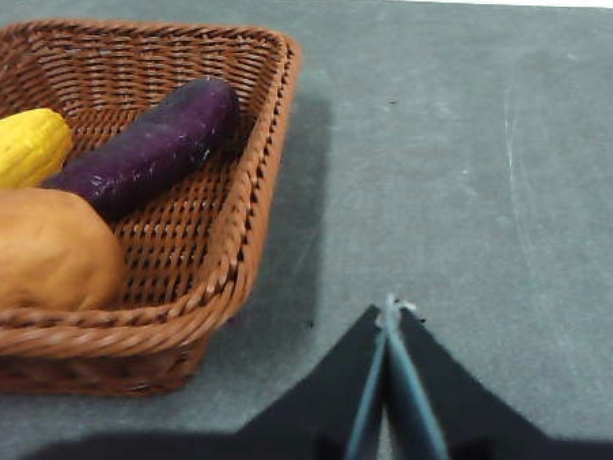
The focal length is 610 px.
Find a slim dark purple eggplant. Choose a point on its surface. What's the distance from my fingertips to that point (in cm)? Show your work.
Where the fingertips would meet: pixel (393, 317), depth ≈ 13.4 cm
Slim dark purple eggplant: pixel (152, 147), depth ≈ 32.0 cm
Ahead = object depth - fingertip depth = 32.0 - 13.4 = 18.6 cm
Right of the fingertips ≈ -12.5 cm
Down from the fingertips ≈ -5.3 cm
Straight-line distance = √(ahead² + right² + down²) = √(18.6² + (-12.5)² + (-5.3)²) = 23.0 cm
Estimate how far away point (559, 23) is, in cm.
69.1
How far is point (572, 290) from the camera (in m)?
0.32
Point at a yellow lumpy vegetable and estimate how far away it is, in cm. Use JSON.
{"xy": [7, 151], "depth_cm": 29.8}
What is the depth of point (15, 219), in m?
0.22
